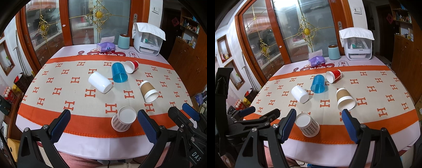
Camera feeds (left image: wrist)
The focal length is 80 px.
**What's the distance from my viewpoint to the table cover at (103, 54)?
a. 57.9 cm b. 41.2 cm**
a

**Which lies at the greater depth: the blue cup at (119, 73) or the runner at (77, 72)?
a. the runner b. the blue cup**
a

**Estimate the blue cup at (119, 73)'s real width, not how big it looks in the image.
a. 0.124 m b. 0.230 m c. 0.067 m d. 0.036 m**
c

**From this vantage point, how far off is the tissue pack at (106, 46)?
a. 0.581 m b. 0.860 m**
a

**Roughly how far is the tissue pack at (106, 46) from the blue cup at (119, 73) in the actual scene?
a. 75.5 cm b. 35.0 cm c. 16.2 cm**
b

